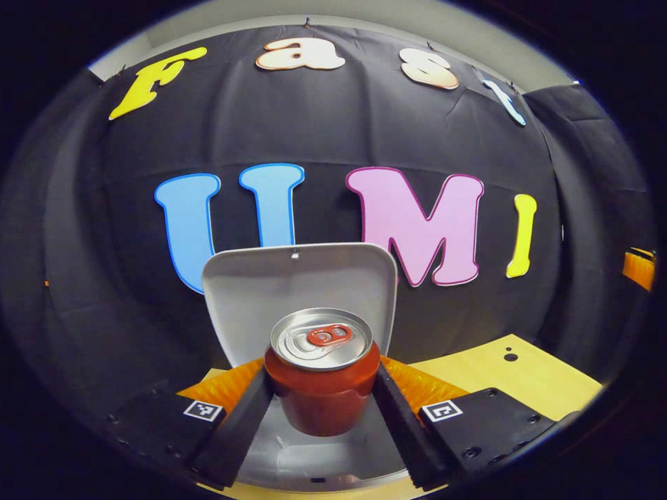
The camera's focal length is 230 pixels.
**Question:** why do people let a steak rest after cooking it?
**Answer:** Resting lets the juices settle back through the meat so less runs out when it's cut.

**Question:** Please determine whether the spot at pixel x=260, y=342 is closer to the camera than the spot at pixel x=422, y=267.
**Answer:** yes

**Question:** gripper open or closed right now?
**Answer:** partly open, fingers around a can

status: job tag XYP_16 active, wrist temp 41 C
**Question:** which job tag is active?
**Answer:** The active job tag is XYP_16.

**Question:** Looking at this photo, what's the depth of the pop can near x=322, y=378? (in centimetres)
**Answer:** 9.1 centimeters

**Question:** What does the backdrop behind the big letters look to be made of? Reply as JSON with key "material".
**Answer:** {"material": "fabric"}

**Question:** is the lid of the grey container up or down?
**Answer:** up, wide open

